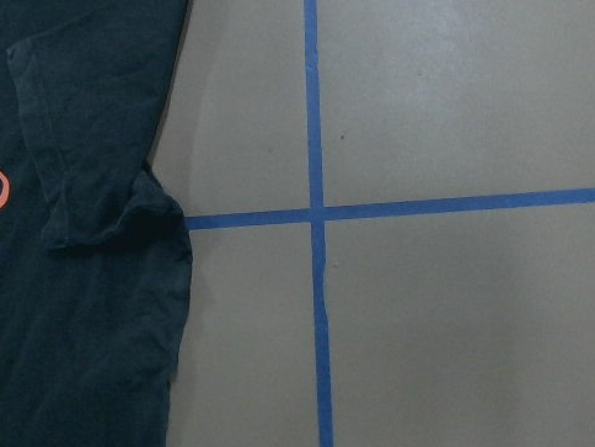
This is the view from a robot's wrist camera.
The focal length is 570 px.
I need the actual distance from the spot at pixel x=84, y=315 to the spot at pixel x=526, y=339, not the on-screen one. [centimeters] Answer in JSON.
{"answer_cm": 30.7}
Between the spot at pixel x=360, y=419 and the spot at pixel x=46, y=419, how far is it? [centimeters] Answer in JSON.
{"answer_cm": 22.0}
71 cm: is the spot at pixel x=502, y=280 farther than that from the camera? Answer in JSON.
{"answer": false}
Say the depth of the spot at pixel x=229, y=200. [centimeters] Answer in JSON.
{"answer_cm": 42.0}
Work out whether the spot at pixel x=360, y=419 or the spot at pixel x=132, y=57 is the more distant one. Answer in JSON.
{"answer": "spot at pixel x=132, y=57"}
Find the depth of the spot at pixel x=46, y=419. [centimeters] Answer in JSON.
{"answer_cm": 40.5}
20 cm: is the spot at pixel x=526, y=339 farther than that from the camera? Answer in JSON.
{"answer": true}
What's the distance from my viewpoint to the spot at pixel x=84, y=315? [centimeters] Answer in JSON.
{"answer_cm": 41.7}
